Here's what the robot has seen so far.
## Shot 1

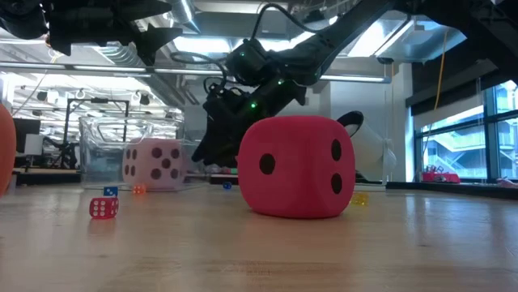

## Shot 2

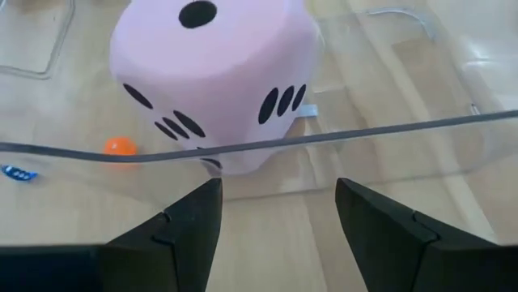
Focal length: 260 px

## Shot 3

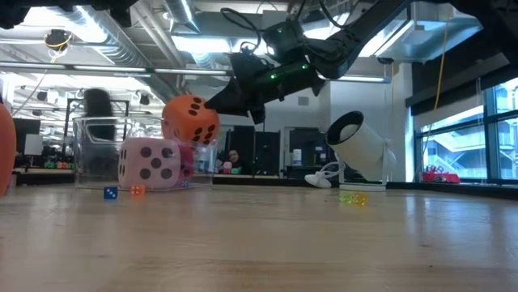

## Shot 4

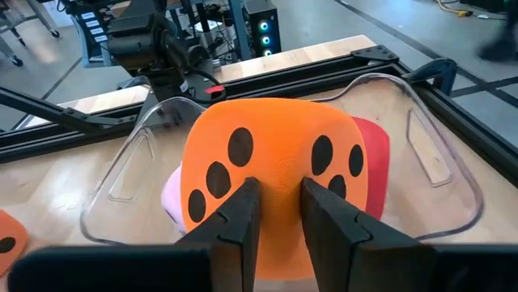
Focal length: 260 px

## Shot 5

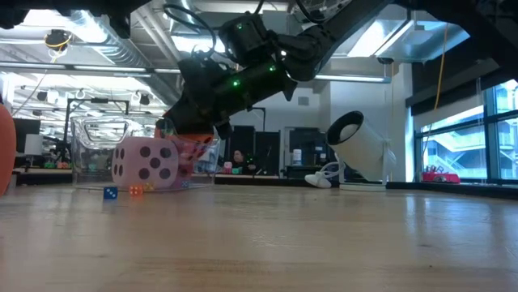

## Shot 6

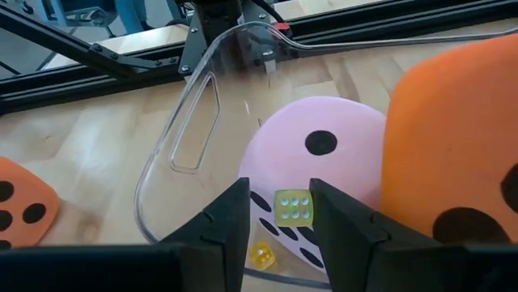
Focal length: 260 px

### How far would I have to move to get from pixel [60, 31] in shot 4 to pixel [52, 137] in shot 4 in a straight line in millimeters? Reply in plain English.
Roughly 4867 millimeters in a straight line.

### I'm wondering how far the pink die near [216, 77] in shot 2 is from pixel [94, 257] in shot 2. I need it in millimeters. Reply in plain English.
82 millimeters

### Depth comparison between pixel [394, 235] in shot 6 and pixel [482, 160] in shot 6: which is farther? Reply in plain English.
That's pixel [482, 160] in shot 6.

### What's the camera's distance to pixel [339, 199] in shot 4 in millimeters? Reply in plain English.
84 millimeters.

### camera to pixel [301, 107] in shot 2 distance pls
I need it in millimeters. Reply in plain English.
Pixel [301, 107] in shot 2 sits about 189 millimeters away.

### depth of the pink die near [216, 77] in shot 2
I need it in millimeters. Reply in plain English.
Looks like 105 millimeters.

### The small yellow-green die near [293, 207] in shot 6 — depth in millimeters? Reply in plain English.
Close to 100 millimeters.

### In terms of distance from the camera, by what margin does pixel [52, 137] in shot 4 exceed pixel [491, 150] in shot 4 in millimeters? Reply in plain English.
Pixel [52, 137] in shot 4 is 174 millimeters farther back.

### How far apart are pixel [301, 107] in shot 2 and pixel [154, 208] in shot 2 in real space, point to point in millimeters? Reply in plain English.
~120 millimeters

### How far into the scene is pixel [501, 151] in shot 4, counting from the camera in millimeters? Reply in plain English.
I'd say 266 millimeters.

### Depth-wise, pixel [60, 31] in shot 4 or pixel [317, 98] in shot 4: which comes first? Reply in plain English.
That's pixel [317, 98] in shot 4.

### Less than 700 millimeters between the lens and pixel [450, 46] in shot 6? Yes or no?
yes

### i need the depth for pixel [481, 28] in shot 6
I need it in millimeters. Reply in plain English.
Around 316 millimeters.

